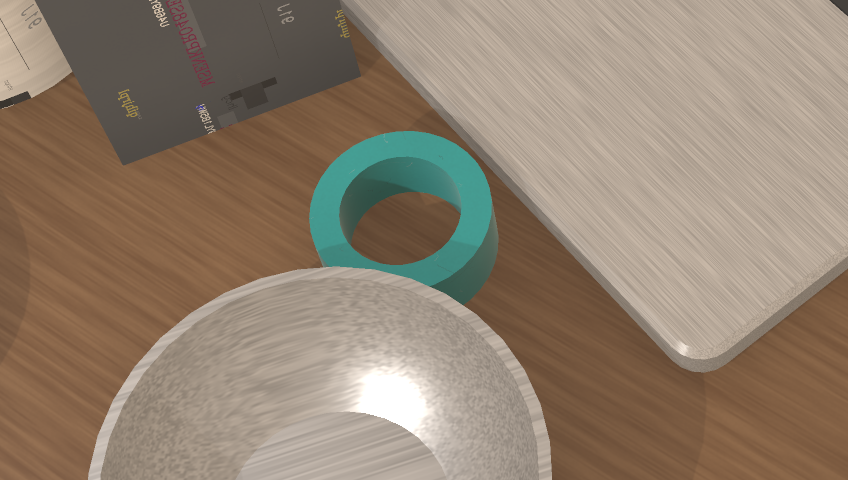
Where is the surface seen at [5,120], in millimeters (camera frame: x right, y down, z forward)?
(-120, -34, 535)

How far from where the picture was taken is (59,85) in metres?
0.538

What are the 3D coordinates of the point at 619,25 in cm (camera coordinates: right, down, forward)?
(5.3, -5.9, 50.9)

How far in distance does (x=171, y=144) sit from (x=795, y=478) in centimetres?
19.4

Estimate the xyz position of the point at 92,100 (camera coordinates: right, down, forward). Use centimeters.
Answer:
(-8.7, -3.7, 49.2)

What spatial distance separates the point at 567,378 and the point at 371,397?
0.165 ft

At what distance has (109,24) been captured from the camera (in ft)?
1.537

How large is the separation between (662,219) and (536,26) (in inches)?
2.74

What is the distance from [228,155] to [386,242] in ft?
0.178

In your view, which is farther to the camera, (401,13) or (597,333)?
(401,13)

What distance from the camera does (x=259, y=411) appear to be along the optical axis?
0.473 meters

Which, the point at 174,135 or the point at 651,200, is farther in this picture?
the point at 174,135

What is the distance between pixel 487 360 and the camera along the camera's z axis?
1.475 feet

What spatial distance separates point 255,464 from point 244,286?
0.152 ft

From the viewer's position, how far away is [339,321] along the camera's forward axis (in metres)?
0.468

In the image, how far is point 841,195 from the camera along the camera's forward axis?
47.6 cm

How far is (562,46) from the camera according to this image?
0.508m

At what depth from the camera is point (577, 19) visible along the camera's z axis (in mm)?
512

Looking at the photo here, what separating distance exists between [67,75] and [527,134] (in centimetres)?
13.9

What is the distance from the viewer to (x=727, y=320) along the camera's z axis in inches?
18.27
